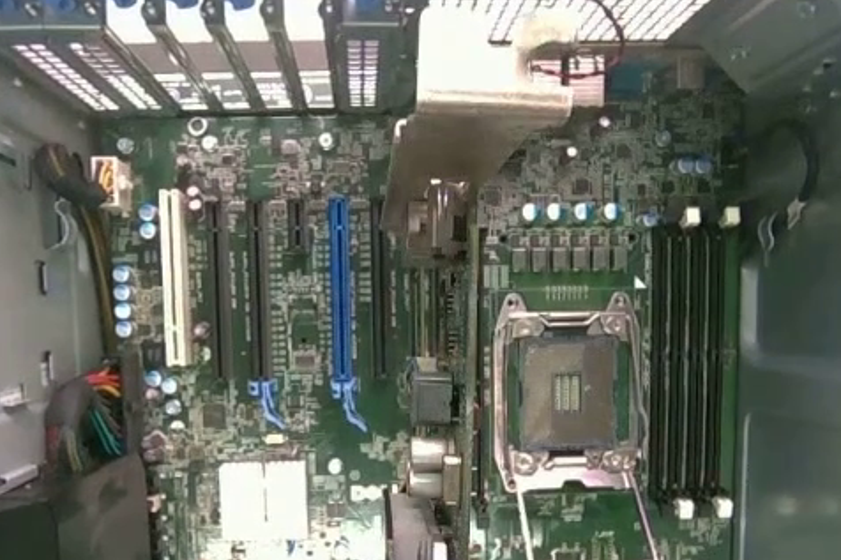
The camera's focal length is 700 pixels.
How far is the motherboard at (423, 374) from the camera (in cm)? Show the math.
Physical span ~ 30.4 cm
Endpoints: (145, 392), (735, 355)
Span in pixels = sqrt((735 - 145)**2 + (392 - 355)**2) = 591 px
Distance from the camera = focal length * physical span / span in pixels = 700 * 30.4 / 591 = 36.0 cm
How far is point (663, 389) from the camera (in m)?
0.361
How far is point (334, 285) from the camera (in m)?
0.344
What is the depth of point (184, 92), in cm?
31.4
